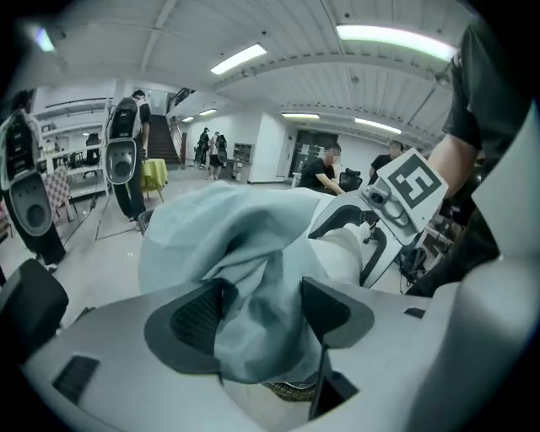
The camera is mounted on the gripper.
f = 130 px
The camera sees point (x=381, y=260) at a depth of 0.4 feet.
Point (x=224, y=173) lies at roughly 14.6 feet from the camera.
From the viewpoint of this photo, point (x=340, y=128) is 12.5 feet away.
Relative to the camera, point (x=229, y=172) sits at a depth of 14.4 feet.
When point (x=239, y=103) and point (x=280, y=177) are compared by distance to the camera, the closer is point (x=239, y=103).
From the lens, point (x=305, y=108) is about 10.4 feet away.
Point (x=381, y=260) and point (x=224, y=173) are 16.2 feet apart.
